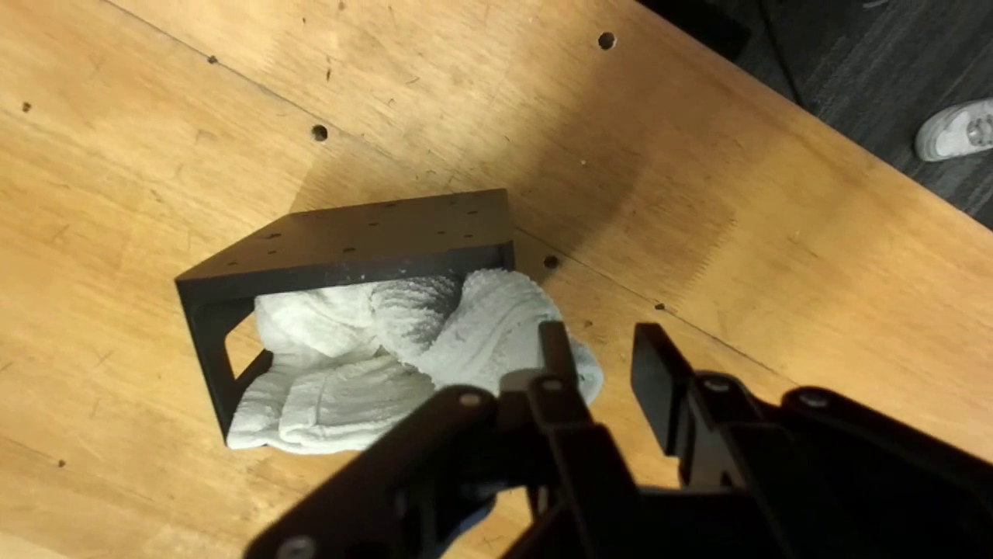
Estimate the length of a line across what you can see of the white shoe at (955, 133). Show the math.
True size ≈ 10.0 cm
Edge pixels: (949, 107), (961, 156)
Size in pixels = √((961 − 949)² + (156 − 107)²) = 50 px
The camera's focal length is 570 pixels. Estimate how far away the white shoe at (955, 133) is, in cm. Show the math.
Distance = focal length × true size ÷ size in pixels = 570 × 10.0 ÷ 50 = 114.0 cm
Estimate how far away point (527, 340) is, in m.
0.194
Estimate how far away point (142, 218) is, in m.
0.348
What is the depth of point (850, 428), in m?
0.110
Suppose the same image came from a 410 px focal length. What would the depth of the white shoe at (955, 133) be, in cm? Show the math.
Distance = focal length × true size ÷ size in pixels = 410 × 10.0 ÷ 50 = 82.0 cm
